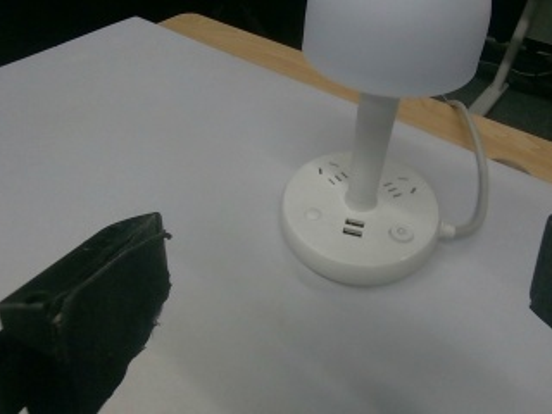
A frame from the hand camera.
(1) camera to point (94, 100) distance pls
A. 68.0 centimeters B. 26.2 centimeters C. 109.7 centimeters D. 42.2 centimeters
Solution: D. 42.2 centimeters
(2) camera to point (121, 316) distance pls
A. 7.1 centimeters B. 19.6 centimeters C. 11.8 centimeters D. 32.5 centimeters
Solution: A. 7.1 centimeters
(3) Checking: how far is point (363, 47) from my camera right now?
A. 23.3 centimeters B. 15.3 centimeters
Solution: B. 15.3 centimeters
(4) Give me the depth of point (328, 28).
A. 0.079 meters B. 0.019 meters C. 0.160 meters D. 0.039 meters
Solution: C. 0.160 meters
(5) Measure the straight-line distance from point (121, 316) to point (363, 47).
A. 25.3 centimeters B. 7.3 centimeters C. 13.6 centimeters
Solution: C. 13.6 centimeters
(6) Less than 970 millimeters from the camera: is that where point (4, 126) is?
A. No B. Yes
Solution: B. Yes
